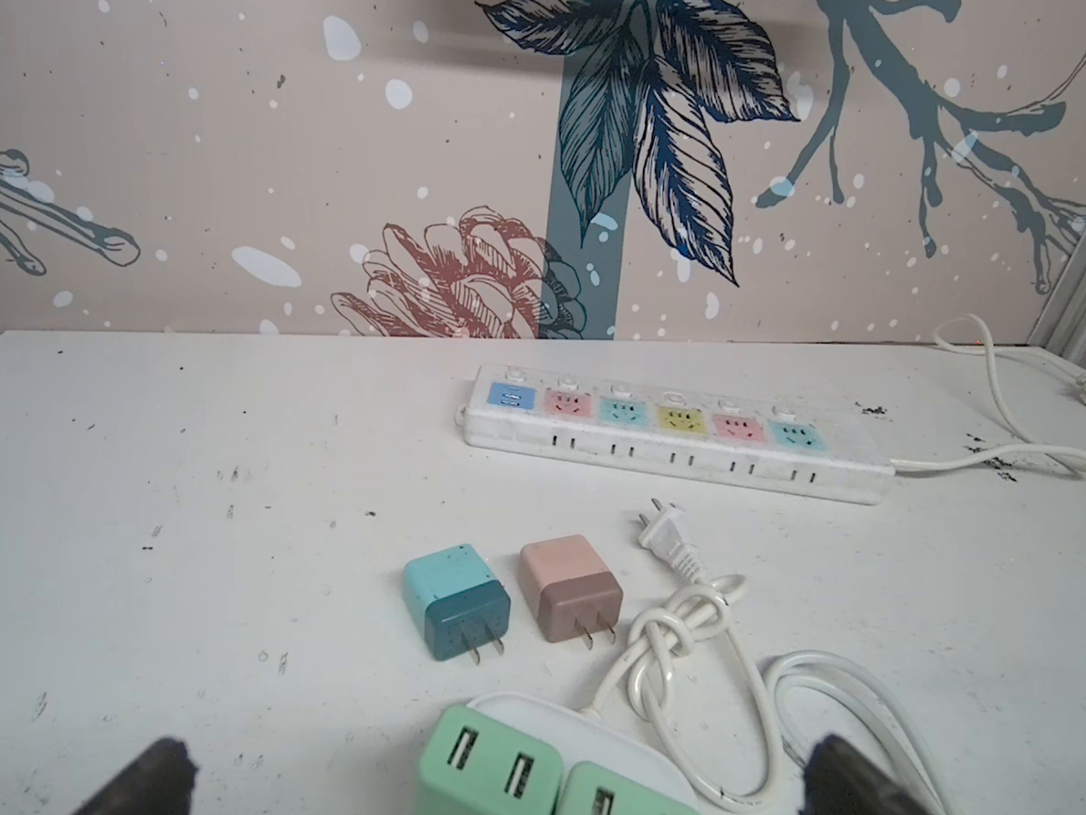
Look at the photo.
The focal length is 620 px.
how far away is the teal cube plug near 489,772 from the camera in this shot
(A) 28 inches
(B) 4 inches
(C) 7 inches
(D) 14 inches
(C) 7 inches
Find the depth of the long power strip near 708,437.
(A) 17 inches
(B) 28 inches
(A) 17 inches
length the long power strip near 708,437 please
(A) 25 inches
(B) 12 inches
(B) 12 inches
